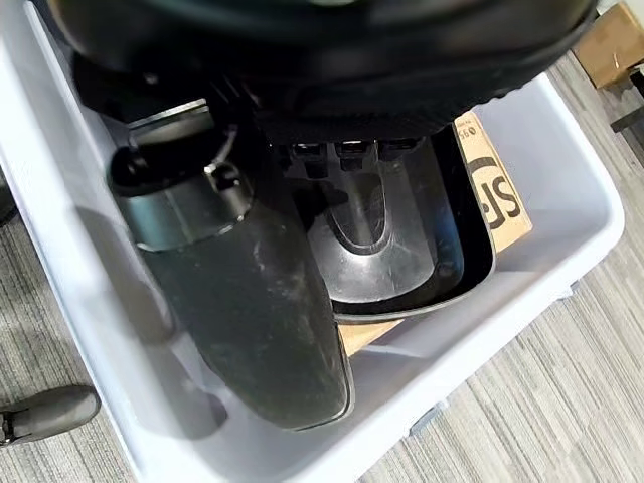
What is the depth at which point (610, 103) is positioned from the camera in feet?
4.057

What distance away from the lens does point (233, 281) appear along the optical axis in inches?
2.55

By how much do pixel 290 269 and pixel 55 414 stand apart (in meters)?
0.622

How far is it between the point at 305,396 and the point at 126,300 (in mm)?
109

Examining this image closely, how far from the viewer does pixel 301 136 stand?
72 millimetres

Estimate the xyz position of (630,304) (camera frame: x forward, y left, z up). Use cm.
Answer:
(92.5, -94.4, -16.6)

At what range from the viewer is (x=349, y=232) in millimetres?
193

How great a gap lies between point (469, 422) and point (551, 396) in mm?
260

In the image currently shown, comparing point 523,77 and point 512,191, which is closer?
point 523,77

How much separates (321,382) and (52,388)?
0.605m

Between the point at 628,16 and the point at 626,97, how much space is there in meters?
0.350

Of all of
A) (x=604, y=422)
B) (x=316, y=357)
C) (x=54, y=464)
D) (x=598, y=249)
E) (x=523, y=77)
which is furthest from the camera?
(x=604, y=422)

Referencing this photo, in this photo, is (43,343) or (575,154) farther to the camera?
(43,343)

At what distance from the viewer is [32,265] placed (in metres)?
0.523

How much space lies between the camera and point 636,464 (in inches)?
30.27

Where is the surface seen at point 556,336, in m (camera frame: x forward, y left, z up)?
(0.816, -0.629, -0.231)

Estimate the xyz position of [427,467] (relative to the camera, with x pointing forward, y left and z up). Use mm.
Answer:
(619, -214, -440)

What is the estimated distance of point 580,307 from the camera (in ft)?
2.851

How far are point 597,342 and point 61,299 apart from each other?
3.805 feet

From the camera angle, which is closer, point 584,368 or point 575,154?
point 575,154

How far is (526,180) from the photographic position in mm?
318

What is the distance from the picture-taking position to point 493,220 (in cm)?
28.7

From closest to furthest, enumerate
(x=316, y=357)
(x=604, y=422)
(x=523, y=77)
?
(x=523, y=77) < (x=316, y=357) < (x=604, y=422)
